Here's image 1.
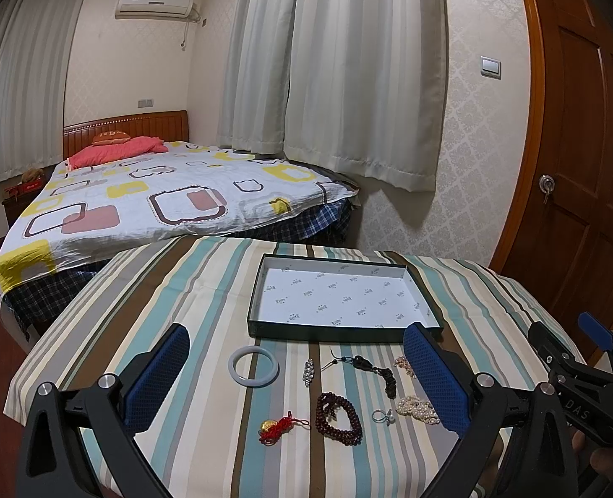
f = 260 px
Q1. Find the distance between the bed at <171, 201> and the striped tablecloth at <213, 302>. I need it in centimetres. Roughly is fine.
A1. 51

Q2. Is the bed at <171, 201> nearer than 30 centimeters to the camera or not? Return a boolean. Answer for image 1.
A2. False

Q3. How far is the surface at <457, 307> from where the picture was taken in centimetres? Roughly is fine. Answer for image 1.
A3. 49

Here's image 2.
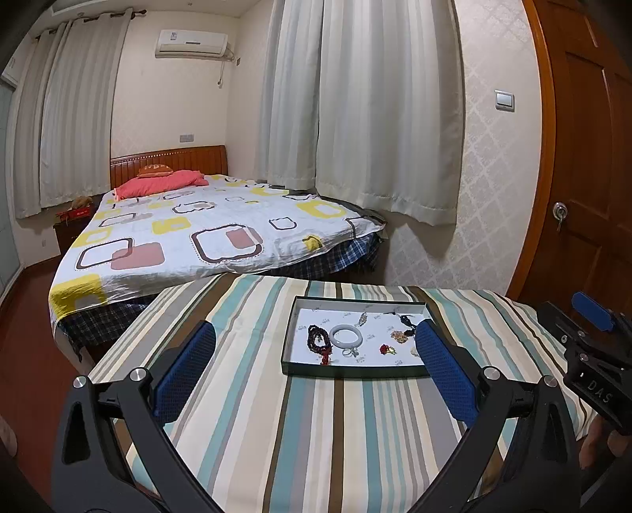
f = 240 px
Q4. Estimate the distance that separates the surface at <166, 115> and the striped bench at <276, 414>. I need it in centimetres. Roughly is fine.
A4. 287

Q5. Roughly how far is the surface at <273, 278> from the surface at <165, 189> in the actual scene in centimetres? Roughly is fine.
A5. 170

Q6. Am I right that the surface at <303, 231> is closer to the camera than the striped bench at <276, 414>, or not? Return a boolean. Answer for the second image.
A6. False

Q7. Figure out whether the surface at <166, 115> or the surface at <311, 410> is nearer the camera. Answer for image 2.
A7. surface at <311, 410>

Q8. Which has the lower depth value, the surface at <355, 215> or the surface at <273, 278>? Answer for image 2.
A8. surface at <273, 278>

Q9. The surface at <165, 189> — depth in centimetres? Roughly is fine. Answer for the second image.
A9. 177

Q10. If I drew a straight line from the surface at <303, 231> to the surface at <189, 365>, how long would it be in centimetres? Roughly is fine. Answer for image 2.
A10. 96

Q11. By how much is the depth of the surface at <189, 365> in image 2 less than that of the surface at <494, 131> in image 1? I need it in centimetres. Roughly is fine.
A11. 64

